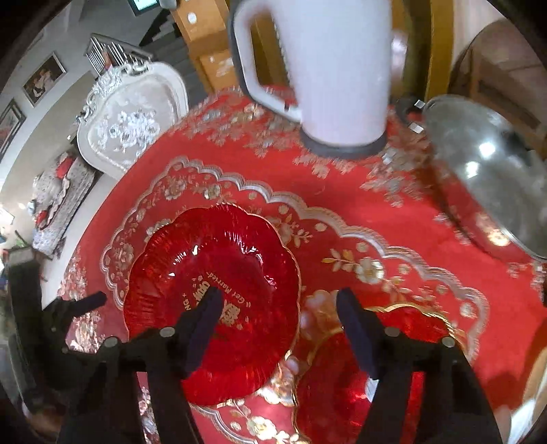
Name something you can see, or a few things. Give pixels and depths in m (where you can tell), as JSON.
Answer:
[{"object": "large plate", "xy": [218, 273], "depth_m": 0.228}, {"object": "smaller plate", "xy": [335, 386], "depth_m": 0.146}, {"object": "metal lid", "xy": [488, 171]}, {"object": "white kettle", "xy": [334, 68], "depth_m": 0.164}]

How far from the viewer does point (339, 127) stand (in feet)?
0.773

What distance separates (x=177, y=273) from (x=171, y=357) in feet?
0.635

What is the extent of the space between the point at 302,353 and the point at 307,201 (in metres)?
0.169

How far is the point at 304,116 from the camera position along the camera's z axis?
0.254 metres

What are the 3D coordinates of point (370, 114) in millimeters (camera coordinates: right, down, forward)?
(113, -149, 212)

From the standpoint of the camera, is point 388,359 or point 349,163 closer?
point 388,359

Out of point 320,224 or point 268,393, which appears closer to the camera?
point 268,393

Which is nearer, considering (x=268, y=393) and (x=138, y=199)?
(x=268, y=393)

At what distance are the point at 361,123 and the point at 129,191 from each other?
1.506ft

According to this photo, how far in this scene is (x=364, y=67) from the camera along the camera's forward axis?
15.4 cm

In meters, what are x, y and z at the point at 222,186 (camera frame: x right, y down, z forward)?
(-0.084, -0.071, 0.295)

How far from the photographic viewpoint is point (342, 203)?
238 mm

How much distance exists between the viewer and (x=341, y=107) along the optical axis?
209mm

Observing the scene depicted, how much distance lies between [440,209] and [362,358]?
0.225m

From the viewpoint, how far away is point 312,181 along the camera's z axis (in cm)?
26.1

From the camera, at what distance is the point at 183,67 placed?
3.247 feet

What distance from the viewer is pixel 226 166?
1.035ft
